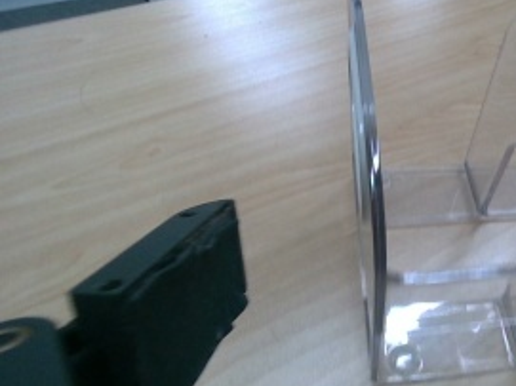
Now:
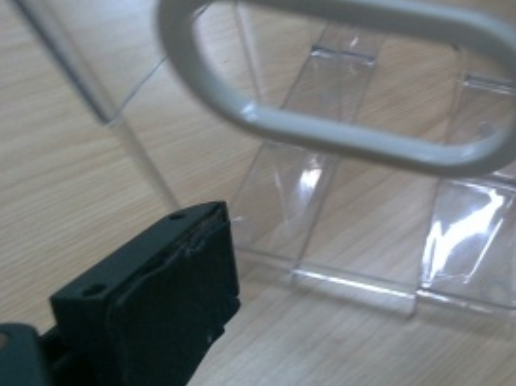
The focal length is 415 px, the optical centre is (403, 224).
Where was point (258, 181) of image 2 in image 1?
[421, 215]
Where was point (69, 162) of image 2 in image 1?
[282, 186]
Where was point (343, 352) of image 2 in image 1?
[494, 357]
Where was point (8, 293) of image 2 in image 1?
[254, 281]
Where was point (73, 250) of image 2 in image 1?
[292, 254]
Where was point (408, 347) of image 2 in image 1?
out of view
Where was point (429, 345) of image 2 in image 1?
out of view
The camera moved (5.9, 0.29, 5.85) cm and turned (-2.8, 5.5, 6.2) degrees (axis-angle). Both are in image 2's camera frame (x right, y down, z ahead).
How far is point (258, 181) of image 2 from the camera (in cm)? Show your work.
In image 1: (421, 215)
Lens distortion: small
With the camera's turn undone = (421, 215) rotated by (2.8, -5.5, -6.2) degrees = (379, 195)
Shift in x = 379 - 258 = 121 px
Pixels from centre = 379 - 403 = -24 px
Depth = (focal length * move right - pixels from centre * move ahead) / shift = (415 * 5.9 - (-24) * 5.85) / 121 = (2448.5 - (-140.4)) / 121 = 2588.9 / 121 = 21.4 cm
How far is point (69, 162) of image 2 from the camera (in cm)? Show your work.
In image 1: (282, 186)
Lens distortion: small
With the camera's turn undone = (282, 186) rotated by (2.8, -5.5, -6.2) degrees = (232, 180)
Shift in x = 232 - 69 = 163 px
Pixels from centre = 232 - 403 = -171 px
Depth = (focal length * move right - pixels from centre * move ahead) / shift = (415 * 5.9 - (-171) * 5.85) / 163 = (2448.5 - (-1000.35)) / 163 = 3448.85 / 163 = 21.2 cm
